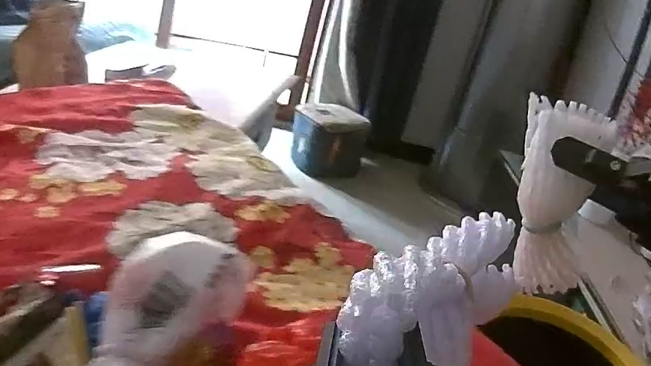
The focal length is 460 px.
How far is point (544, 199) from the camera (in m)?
0.25
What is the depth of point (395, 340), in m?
0.11
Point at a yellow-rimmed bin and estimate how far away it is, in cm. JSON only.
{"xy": [628, 359], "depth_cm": 47.8}
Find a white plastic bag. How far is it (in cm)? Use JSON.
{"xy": [141, 344], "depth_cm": 18.3}
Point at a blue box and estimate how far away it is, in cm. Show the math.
Pixel: (329, 138)
Edge pixels: (292, 135), (365, 146)
Apparent span = √((365 - 292)² + (146 - 135)²) = 74 px
Real span ≈ 30.7 cm
Distance = focal length × real span / apparent span = 460 × 30.7 / 74 = 190.8 cm
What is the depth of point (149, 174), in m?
0.42
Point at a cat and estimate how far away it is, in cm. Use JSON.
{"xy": [49, 49], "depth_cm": 75.9}
